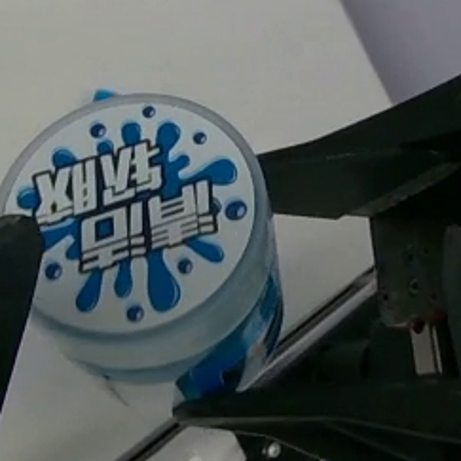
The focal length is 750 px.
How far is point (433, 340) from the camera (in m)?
0.245
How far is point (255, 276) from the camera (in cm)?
17.0
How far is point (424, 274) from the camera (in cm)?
24.4
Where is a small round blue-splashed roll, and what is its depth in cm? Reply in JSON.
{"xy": [141, 186], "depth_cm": 17.3}
